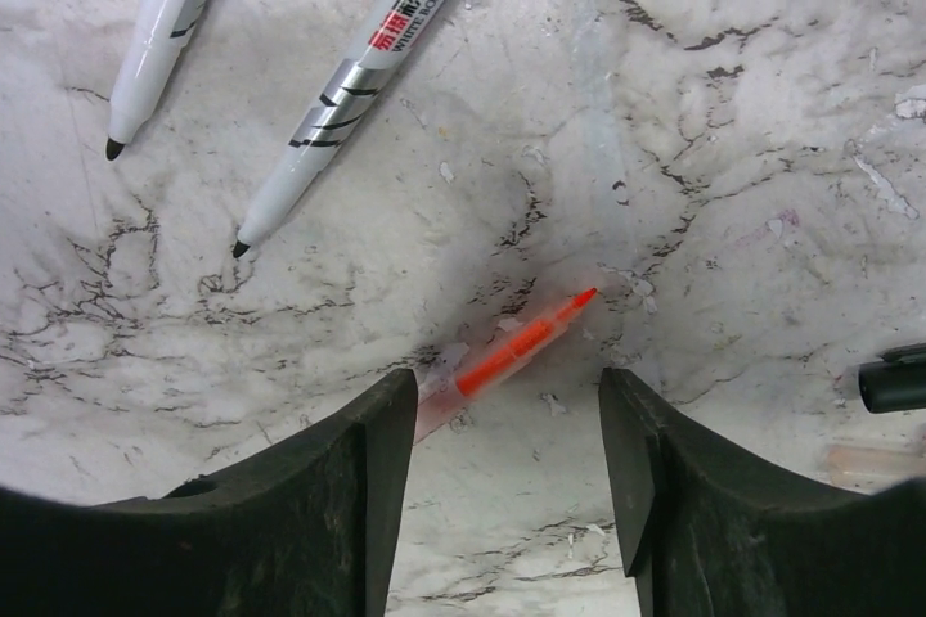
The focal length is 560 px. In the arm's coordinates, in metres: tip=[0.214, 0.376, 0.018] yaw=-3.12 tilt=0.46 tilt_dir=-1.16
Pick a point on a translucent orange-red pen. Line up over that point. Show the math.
Translucent orange-red pen: at (509, 352)
Spot straight below the gripper: (511, 377)
Gap right in the image ~ 0.000 m
Gap up in the image ~ 0.008 m
Image right, in the arm's axes = (cos(yaw), sin(yaw)) = (cos(-3.12), sin(-3.12)) = (-1.000, -0.022)
Image up, in the arm's axes = (-sin(yaw), cos(yaw)) = (0.022, -1.000)
Move = gap right * image right + gap up * image up = 0.000 * (-1.000, -0.022) + 0.008 * (0.022, -1.000) = (0.000, -0.008) m
Target = tip + move = (0.214, 0.376) + (0.000, -0.008) = (0.214, 0.368) m
Distance to move = sqrt(0.000**2 + (-0.008)**2) = 0.008 m
Lined up to begin with (within 0.02 m)? 0.008 < 0.02, so yes
